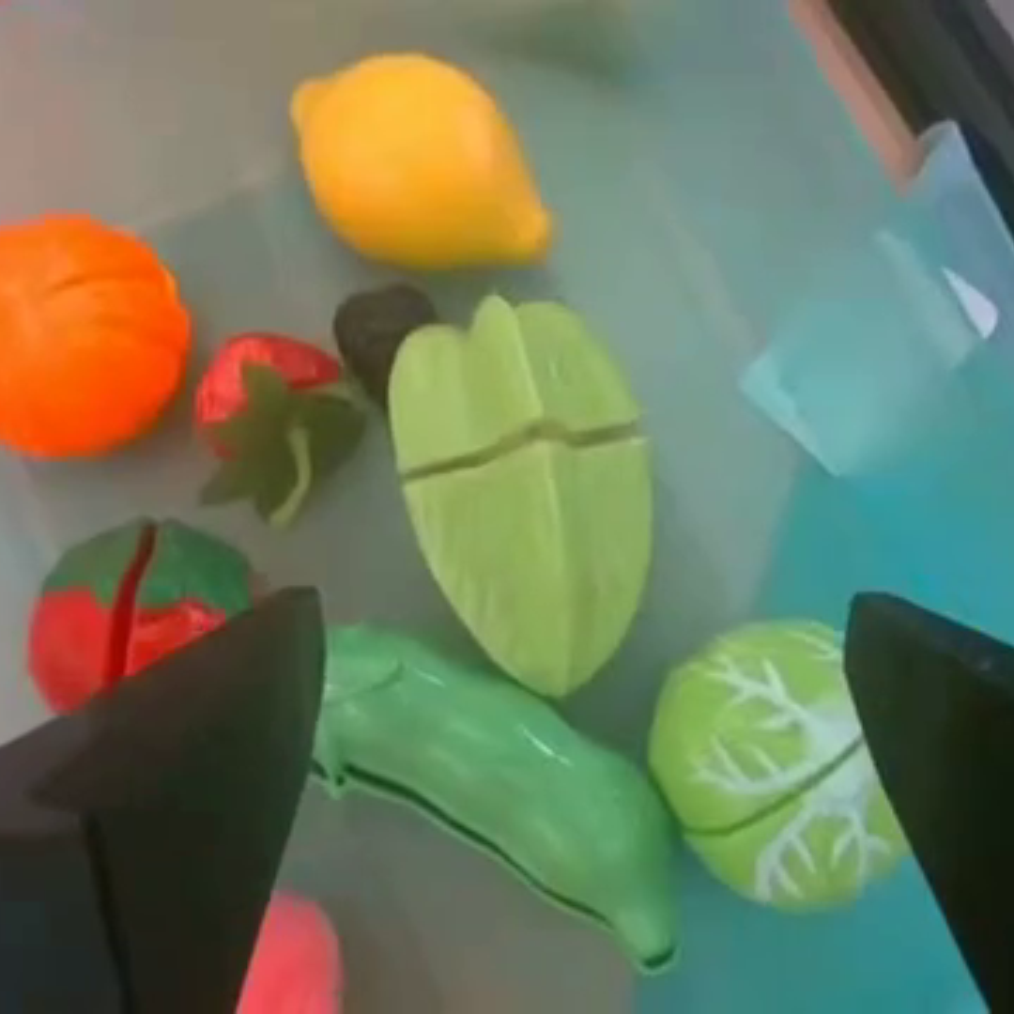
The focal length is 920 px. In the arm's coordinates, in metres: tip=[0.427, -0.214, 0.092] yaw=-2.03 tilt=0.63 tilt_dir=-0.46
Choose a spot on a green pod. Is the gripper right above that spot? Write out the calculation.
Green pod: pixel (435, 736)
Going straight down, the gripper lands at: (545, 695)
Offset right in the image ~ -0.022 m
Offset up in the image ~ -0.008 m
Image right, in the arm's axes = (cos(yaw), sin(yaw)) = (cos(-2.03), sin(-2.03)) = (-0.443, -0.896)
Image up, in the arm's axes = (-sin(yaw), cos(yaw)) = (0.896, -0.443)
Move = offset right * image right + offset up * image up = -0.022 * (-0.443, -0.896) + (-0.008) * (0.896, -0.443) = (0.003, 0.023) m
Goal = tip + move = (0.427, -0.214) + (0.003, 0.023) = (0.430, -0.191) m
Length of the move = sqrt(0.003**2 + 0.023**2) = 0.023 m
Lined up (within 0.02 m)? 0.023 >= 0.02, so no
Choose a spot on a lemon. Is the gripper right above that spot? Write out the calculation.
Lemon: pixel (404, 136)
Going straight down, the gripper lands at: (545, 695)
Offset right in the image ~ -0.029 m
Offset up in the image ~ 0.112 m
Image right, in the arm's axes = (cos(yaw), sin(yaw)) = (cos(-2.03), sin(-2.03)) = (-0.443, -0.896)
Image up, in the arm's axes = (-sin(yaw), cos(yaw)) = (0.896, -0.443)
Move = offset right * image right + offset up * image up = -0.029 * (-0.443, -0.896) + 0.112 * (0.896, -0.443) = (0.113, -0.024) m
Goal = tip + move = (0.427, -0.214) + (0.113, -0.024) = (0.540, -0.238) m
Length of the move = sqrt(0.113**2 + (-0.024)**2) = 0.116 m
Lined up (within 0.02 m)? 0.116 >= 0.02, so no
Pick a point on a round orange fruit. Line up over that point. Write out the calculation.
Round orange fruit: pixel (60, 319)
Going straight down, the gripper lands at: (545, 695)
Offset right in the image ~ -0.097 m
Offset up in the image ~ 0.072 m
Image right, in the arm's axes = (cos(yaw), sin(yaw)) = (cos(-2.03), sin(-2.03)) = (-0.443, -0.896)
Image up, in the arm's axes = (-sin(yaw), cos(yaw)) = (0.896, -0.443)
Move = offset right * image right + offset up * image up = -0.097 * (-0.443, -0.896) + 0.072 * (0.896, -0.443) = (0.107, 0.055) m
Goal = tip + move = (0.427, -0.214) + (0.107, 0.055) = (0.534, -0.159) m
Length of the move = sqrt(0.107**2 + 0.055**2) = 0.120 m
Lined up already (within 0.02 m)? 0.120 >= 0.02, so no
